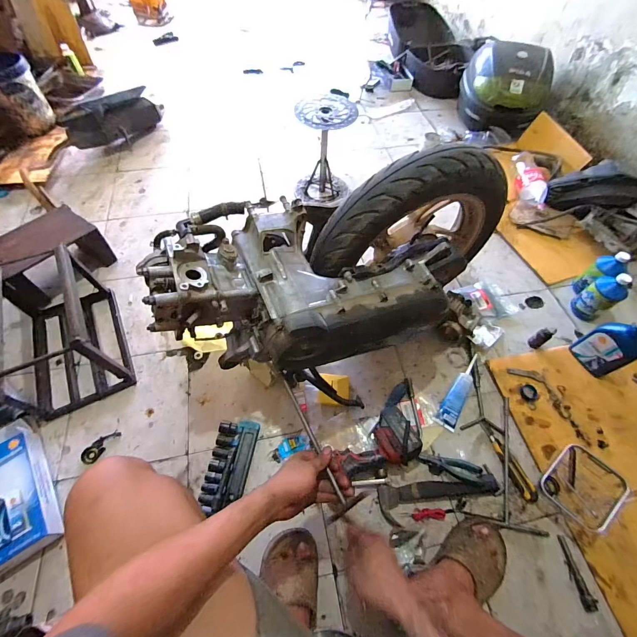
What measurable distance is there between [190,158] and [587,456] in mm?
1852

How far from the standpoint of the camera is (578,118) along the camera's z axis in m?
1.625

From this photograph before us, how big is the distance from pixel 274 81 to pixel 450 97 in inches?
43.14

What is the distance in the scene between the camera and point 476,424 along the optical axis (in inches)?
34.72

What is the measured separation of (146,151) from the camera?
1563 mm

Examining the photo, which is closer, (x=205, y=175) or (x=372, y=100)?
(x=205, y=175)

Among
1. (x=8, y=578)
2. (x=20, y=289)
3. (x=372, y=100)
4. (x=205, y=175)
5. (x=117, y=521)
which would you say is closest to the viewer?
(x=117, y=521)

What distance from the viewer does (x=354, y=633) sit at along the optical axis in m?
0.645

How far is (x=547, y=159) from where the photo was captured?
1.422 m

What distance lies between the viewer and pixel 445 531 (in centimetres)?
74.8

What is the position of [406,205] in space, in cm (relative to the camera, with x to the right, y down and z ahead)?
(16.7, -21.6, 61.0)

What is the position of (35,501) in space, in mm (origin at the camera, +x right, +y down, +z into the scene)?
(-610, 394, 692)

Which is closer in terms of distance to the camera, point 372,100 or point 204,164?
point 204,164

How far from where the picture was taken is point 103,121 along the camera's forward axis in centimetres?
140.1

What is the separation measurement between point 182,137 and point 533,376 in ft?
6.190

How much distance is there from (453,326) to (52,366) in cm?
115.6

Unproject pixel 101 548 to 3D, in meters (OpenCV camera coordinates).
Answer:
(-0.266, 0.282, 0.394)

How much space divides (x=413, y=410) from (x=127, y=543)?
2.267ft

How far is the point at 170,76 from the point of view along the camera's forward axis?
6.782 ft

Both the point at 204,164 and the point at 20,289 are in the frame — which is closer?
the point at 20,289

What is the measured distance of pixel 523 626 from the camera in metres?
0.676

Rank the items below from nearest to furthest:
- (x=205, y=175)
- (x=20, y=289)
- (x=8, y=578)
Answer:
(x=8, y=578) < (x=20, y=289) < (x=205, y=175)

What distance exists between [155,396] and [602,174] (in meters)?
1.820
